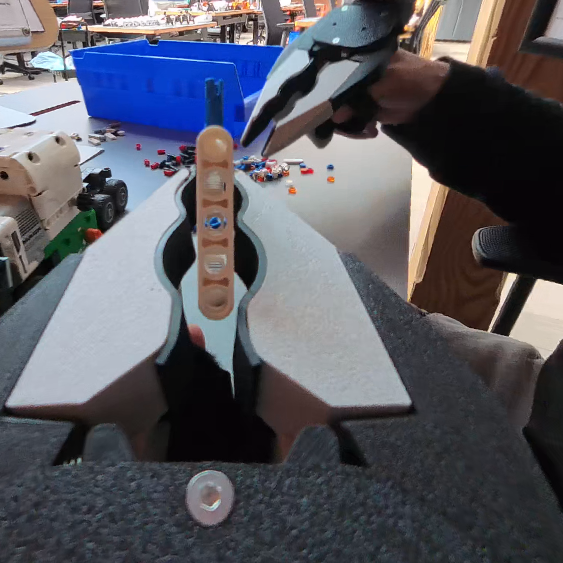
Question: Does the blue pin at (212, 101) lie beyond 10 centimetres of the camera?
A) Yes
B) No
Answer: A

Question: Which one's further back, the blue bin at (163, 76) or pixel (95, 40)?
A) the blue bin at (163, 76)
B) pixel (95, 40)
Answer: B

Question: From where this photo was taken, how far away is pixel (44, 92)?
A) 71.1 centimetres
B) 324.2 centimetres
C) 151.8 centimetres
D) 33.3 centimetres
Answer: A

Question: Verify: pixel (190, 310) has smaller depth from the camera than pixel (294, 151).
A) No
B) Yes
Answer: B

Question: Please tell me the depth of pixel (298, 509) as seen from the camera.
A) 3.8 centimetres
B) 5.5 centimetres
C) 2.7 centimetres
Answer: B

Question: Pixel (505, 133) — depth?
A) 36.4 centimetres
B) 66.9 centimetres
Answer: A

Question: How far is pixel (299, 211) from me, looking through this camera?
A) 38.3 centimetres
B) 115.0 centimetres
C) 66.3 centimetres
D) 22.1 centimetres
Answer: A

